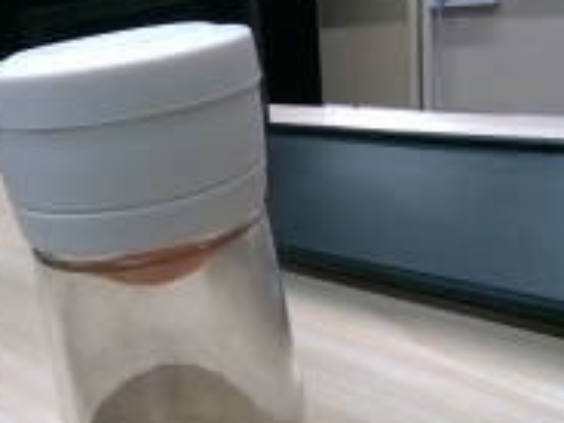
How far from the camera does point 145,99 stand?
11.8 centimetres

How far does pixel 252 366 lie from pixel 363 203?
0.916ft

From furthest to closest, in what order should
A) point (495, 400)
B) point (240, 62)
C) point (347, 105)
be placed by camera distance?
point (347, 105) > point (495, 400) > point (240, 62)

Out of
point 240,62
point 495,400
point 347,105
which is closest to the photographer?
point 240,62

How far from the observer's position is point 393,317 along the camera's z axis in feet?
1.019

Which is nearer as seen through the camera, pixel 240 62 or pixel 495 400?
pixel 240 62

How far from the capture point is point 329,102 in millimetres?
2095

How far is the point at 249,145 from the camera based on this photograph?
0.134 meters

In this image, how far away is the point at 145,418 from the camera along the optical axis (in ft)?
0.487

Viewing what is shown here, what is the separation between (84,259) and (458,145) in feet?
1.431

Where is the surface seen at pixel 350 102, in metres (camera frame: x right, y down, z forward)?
(0.199, -0.322, 2.043)

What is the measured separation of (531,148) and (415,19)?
1406mm

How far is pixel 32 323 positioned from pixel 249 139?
24.2cm

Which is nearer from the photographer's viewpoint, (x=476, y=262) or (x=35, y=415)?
(x=35, y=415)

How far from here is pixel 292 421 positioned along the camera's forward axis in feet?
0.567

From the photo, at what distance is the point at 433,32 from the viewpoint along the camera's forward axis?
71.45 inches

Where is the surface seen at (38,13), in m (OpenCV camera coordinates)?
(-0.142, -0.115, 0.380)

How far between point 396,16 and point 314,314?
1.666m

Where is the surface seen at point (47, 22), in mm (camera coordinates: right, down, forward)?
(-137, -110, 383)

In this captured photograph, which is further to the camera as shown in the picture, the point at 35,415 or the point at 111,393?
the point at 35,415

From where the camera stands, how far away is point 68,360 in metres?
0.149

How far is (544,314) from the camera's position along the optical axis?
29.6 centimetres

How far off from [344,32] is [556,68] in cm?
58.5
